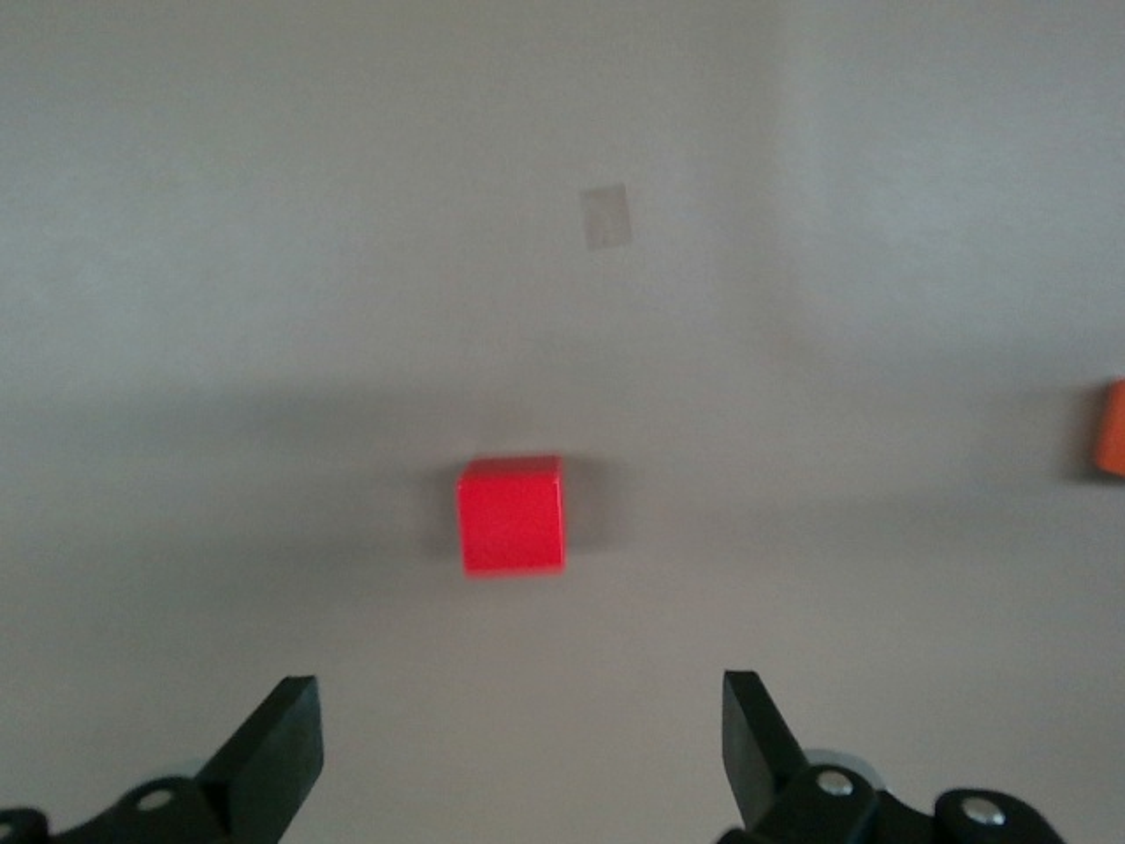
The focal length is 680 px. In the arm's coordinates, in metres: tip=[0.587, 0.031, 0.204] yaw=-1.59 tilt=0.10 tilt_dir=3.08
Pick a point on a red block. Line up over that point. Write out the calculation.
Red block: at (510, 496)
Going straight down, the gripper lands at: (547, 497)
Offset right in the picture ≈ -0.017 m
Offset up in the picture ≈ 0.001 m
Picture right, in the arm's axes = (cos(yaw), sin(yaw)) = (cos(-1.59), sin(-1.59)) = (-0.019, -1.000)
Picture up, in the arm's axes = (-sin(yaw), cos(yaw)) = (1.000, -0.019)
Move = offset right × picture right + offset up × picture up = -0.017 × (-0.019, -1.000) + 0.001 × (1.000, -0.019) = (0.001, 0.017) m
New position = tip + move = (0.587, 0.031) + (0.001, 0.017) = (0.588, 0.048) m
Length of the move = √(0.001² + 0.017²) = 0.017 m
Lined up to begin with (within 0.02 m)? 0.017 < 0.02, so yes
